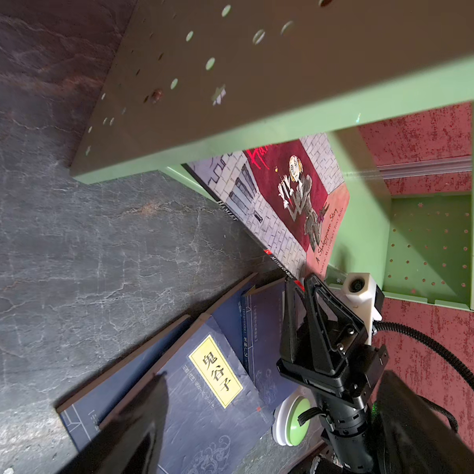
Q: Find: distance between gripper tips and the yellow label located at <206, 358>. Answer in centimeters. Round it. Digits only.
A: 23
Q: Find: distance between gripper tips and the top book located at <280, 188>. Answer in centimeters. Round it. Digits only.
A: 16
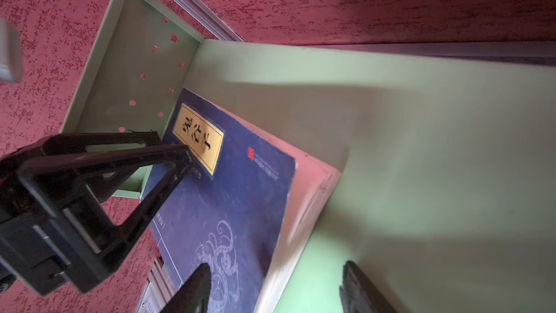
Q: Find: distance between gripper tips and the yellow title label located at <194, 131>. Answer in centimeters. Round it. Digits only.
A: 13
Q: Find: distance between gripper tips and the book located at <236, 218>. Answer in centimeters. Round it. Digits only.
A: 4
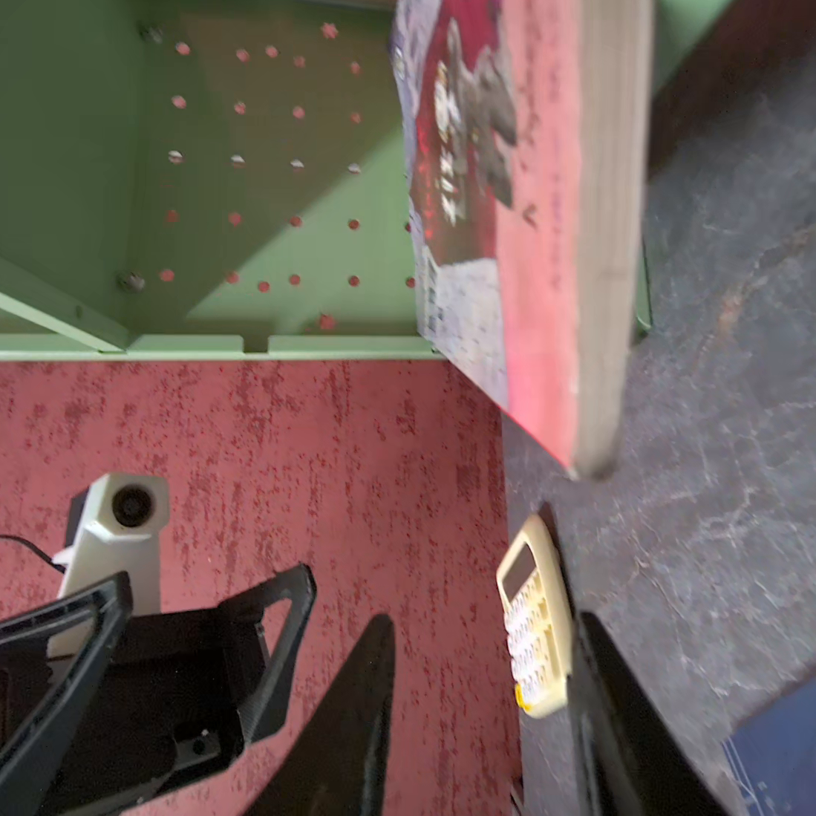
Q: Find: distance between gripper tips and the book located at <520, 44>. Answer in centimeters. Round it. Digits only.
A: 10
